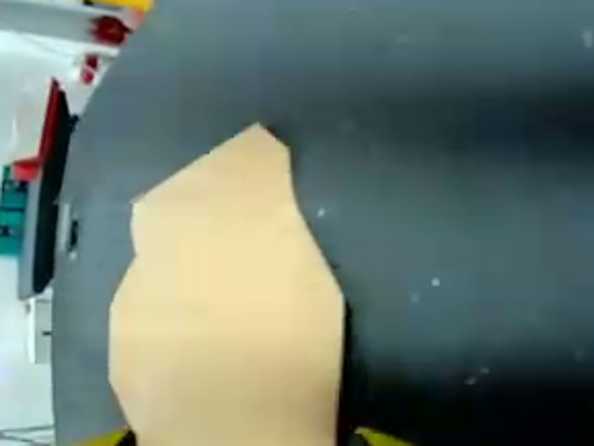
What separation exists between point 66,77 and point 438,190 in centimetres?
362.3

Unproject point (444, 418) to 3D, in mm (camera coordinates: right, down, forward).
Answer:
(44, 54, 110)

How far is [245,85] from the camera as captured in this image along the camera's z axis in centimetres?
22.5

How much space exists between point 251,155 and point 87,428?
1.378 feet

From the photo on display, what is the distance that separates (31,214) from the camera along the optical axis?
1.372 meters

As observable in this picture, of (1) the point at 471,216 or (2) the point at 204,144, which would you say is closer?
(1) the point at 471,216

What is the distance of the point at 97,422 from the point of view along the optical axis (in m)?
0.389

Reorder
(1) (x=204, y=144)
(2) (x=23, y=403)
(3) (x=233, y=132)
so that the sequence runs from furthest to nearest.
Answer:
(2) (x=23, y=403) → (1) (x=204, y=144) → (3) (x=233, y=132)

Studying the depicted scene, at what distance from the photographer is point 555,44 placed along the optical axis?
9.8 centimetres

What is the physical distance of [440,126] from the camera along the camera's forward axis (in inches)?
5.02

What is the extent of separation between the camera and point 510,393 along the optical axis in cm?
9.6

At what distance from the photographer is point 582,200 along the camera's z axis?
90mm

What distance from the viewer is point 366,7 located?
0.159m

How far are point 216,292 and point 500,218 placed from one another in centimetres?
15.0

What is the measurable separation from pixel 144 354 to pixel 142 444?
0.073 metres

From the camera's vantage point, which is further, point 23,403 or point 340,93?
point 23,403

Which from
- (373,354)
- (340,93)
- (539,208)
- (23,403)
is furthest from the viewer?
(23,403)

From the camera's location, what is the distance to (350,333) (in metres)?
0.145

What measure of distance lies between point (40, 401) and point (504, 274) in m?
3.184

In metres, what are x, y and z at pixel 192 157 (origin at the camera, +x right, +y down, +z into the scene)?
(-0.065, -0.042, 0.265)

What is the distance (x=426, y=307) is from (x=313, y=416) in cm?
6.3

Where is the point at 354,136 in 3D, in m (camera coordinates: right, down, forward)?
(0.022, -0.032, 0.157)

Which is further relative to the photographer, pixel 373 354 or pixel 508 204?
pixel 373 354
